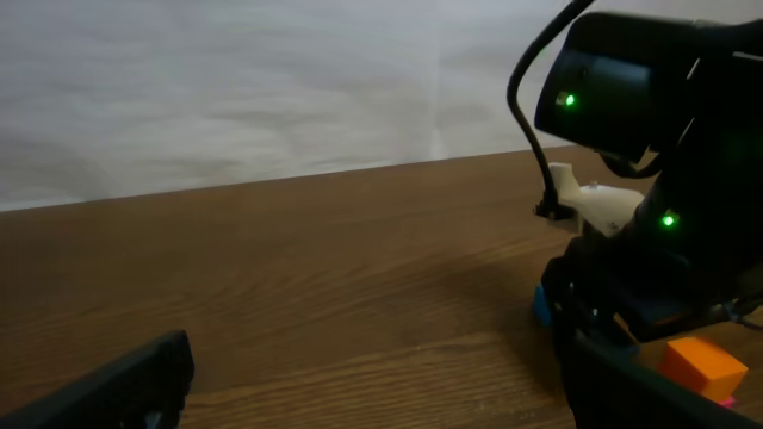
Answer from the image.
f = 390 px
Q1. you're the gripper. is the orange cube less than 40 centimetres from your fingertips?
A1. yes

